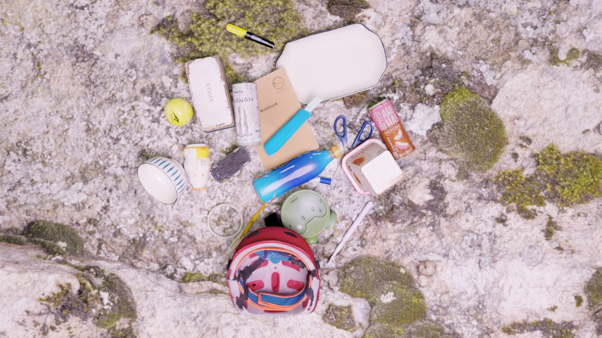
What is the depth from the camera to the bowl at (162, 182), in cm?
100.5
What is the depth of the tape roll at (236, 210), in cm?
105.1
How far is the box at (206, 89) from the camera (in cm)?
101.8
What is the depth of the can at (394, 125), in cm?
103.9
